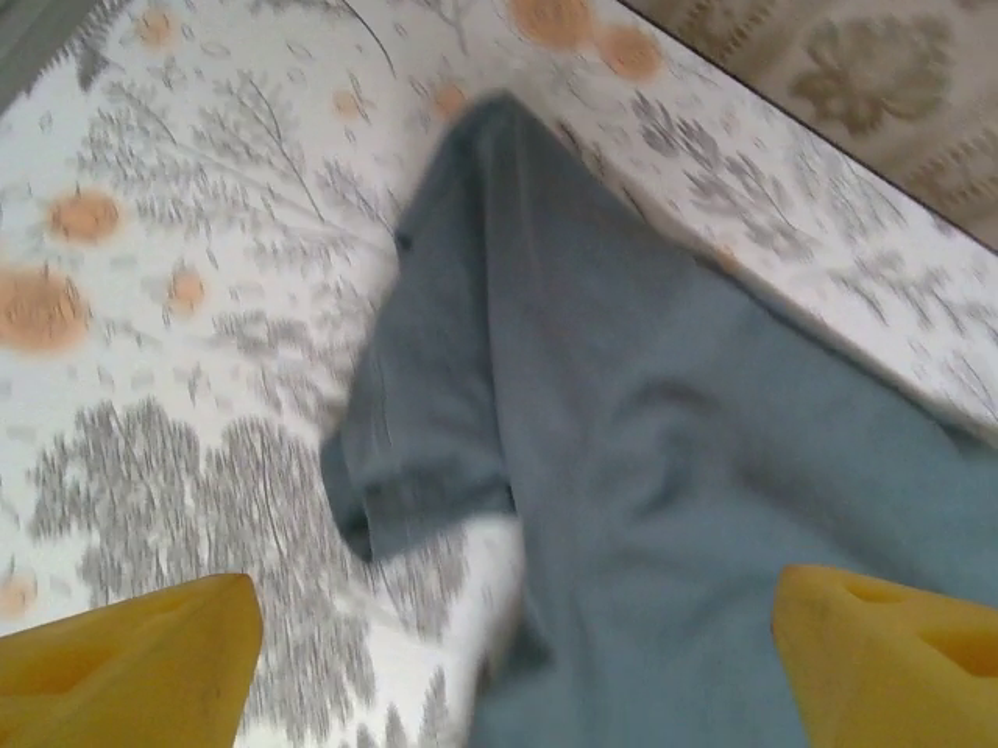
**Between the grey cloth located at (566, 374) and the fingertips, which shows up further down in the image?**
the fingertips

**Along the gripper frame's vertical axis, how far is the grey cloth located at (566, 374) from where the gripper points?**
down 0.034 m

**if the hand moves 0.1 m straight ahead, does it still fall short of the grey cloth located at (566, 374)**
yes

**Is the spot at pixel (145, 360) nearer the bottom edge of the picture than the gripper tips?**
no

